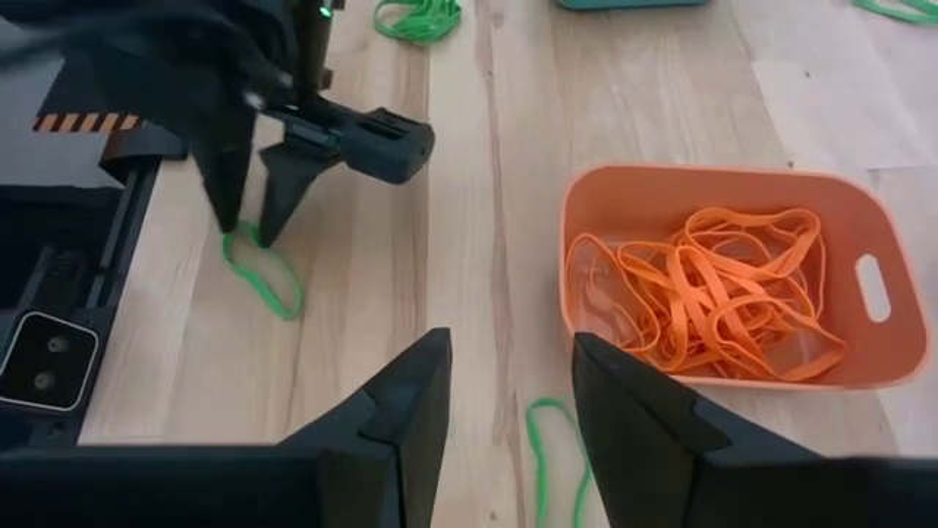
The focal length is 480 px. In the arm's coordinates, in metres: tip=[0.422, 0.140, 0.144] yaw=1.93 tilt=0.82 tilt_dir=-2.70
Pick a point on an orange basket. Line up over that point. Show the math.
Orange basket: at (740, 279)
Going straight down, the gripper lands at: (518, 432)
Gap right in the picture ≈ 0.111 m
Gap up in the picture ≈ 0.065 m
Picture right, in the arm's axes = (cos(yaw), sin(yaw)) = (cos(1.93), sin(1.93)) = (-0.352, 0.936)
Picture up, in the arm's axes = (-sin(yaw), cos(yaw)) = (-0.936, -0.352)
Move = gap right × picture right + gap up × picture up = 0.111 × (-0.352, 0.936) + 0.065 × (-0.936, -0.352) = (-0.100, 0.081) m
Target = tip + move = (0.422, 0.140) + (-0.100, 0.081) = (0.322, 0.221) m
Length of the move = √((-0.100)² + 0.081²) = 0.129 m
Lined up before the move (within 0.02 m)? 0.129 ≥ 0.02, so no
